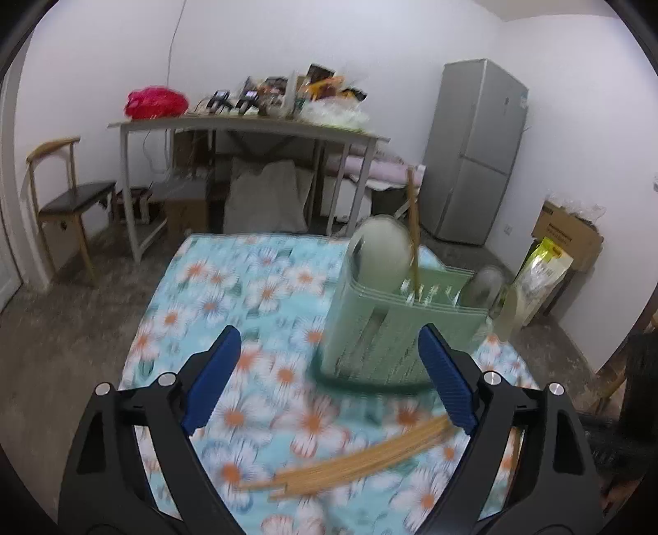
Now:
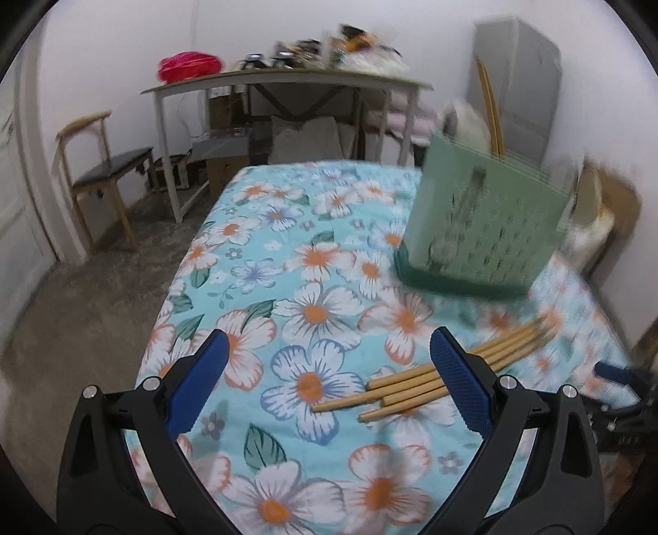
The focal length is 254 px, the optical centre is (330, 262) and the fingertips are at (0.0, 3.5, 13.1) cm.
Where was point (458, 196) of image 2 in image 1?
[360, 328]
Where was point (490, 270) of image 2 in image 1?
[399, 376]
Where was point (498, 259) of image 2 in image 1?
[407, 368]
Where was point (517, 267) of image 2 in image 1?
[429, 371]
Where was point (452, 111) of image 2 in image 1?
[361, 239]
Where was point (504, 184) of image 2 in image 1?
[408, 317]
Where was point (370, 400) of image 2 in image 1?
[278, 485]
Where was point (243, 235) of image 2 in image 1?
[181, 327]
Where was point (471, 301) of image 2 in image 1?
[380, 399]
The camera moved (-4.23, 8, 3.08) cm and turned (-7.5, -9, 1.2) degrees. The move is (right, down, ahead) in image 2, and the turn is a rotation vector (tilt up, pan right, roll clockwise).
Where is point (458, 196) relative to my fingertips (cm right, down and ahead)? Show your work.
Match in image 1: (360, 328)
Lens distortion: too large to triangulate
Depth by eye ≈ 17.4 cm
Right of the camera ≈ 10.0 cm
Down from the camera ≈ -5.1 cm
From the fingertips = (right, down, depth) - fingertips = (10.0, -5.1, 17.4) - (0.0, 3.5, 13.1) = (10.0, -8.6, 4.3) cm
If I closed now, would that point be between the fingertips? no
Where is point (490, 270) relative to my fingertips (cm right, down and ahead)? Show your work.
Match in image 1: (399, 376)
Lens distortion: too large to triangulate
Depth by eye ≈ 21.5 cm
Right of the camera ≈ 15.8 cm
Down from the camera ≈ 0.8 cm
From the fingertips = (right, down, depth) - fingertips = (15.8, 0.8, 21.5) - (0.0, 3.5, 13.1) = (15.8, -2.7, 8.4) cm
If I closed now, would that point be between the fingertips? no
